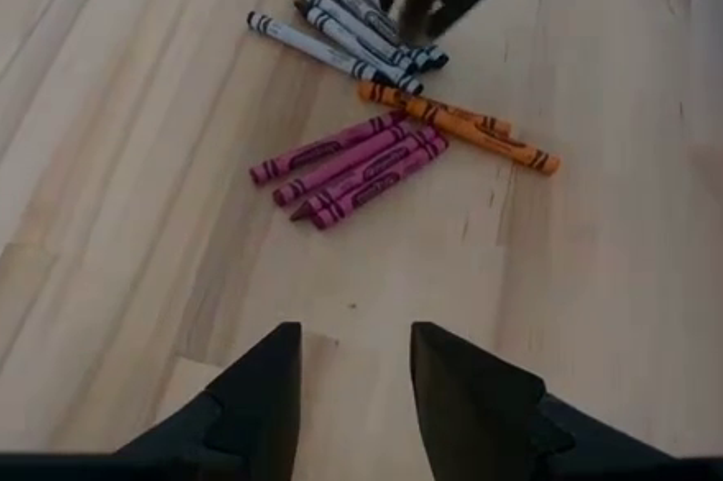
tool tip to the orange crayons at pixel (459, 125), in tool frame
Answer in centimeters. 6.2cm to the right, 2.6cm up, 18.4cm forward.
Still short of the pink crayons at pixel (347, 161) after the jaws advance 23cm straight ahead? No.
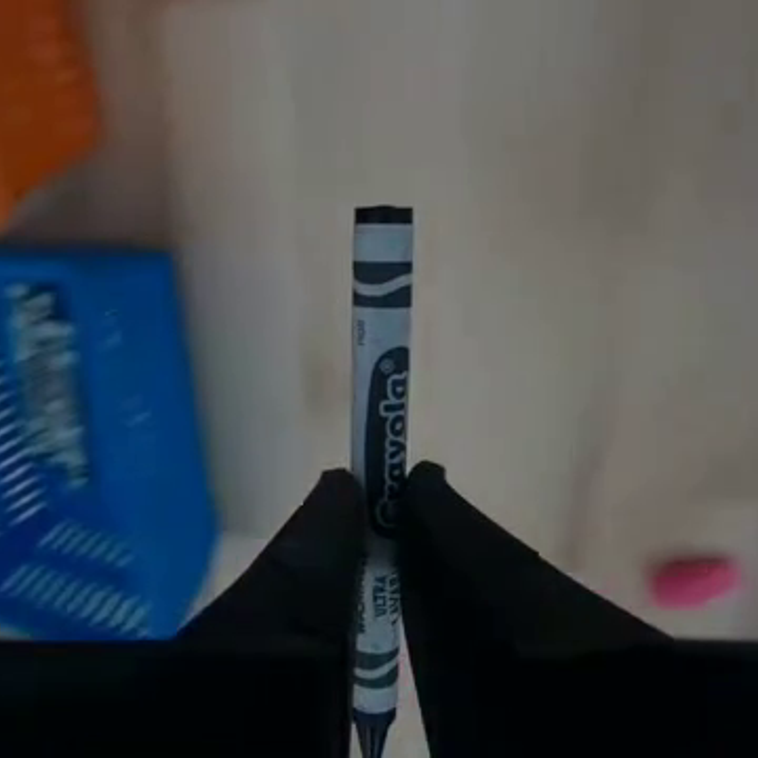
tool tip to the white crayon, in tool frame
Answer in centimeters. 0.0cm to the right, 2.5cm up, 0.4cm back.
Still short of the blue basket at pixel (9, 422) after the jaws advance 30cm straight ahead? No.
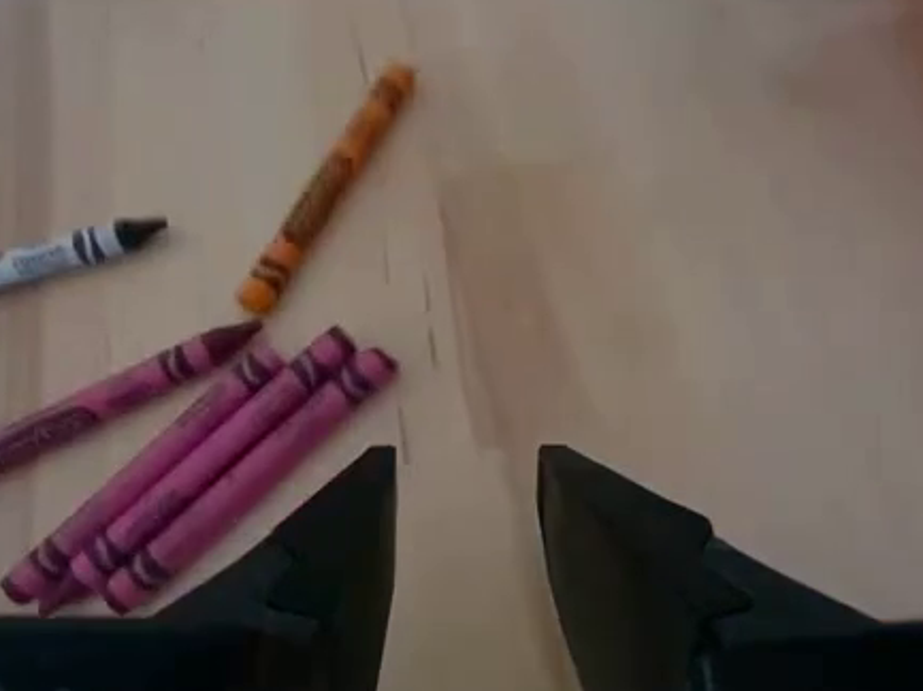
tool tip to the grey-white crayon at pixel (1, 276), in tool frame
Answer in centimeters. 12.4cm to the left, 1.3cm up, 8.7cm forward.
Still short of the orange crayon at pixel (325, 184) after the jaws advance 20cm straight ahead? No.
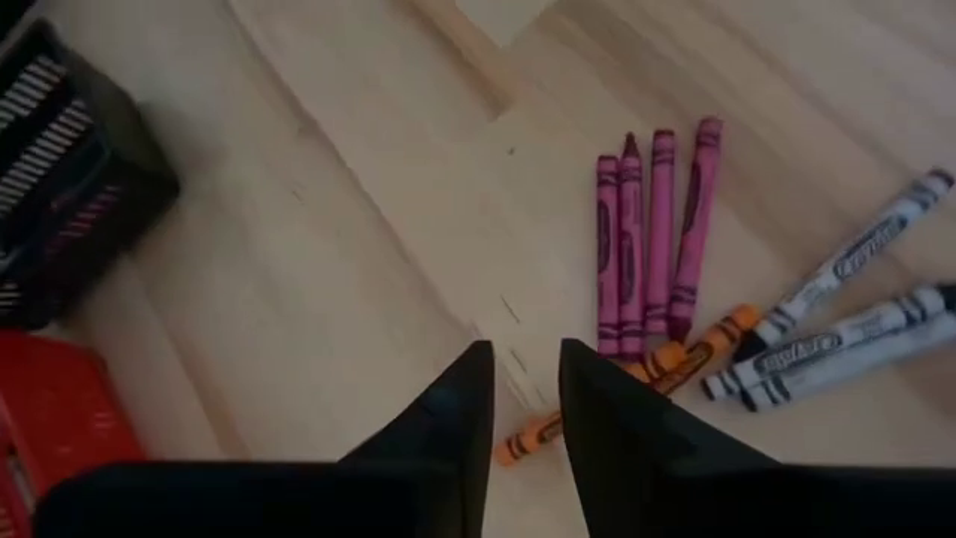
Still short of the loose crayons after the jaws advance 3.6cm straight ahead? Yes.
